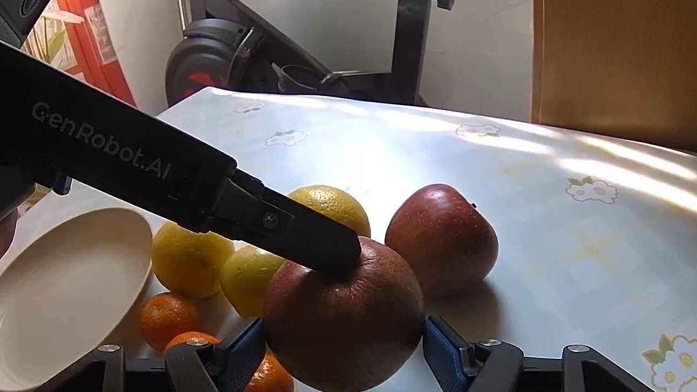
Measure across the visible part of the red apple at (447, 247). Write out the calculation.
Real span ≈ 6.0 cm
Endpoints: (409, 197), (476, 284)
Span in the image = √((476 − 409)² + (284 − 197)²) = 110 px
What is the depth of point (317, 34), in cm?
114.2
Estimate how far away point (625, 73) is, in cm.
33.2
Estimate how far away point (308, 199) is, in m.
0.239
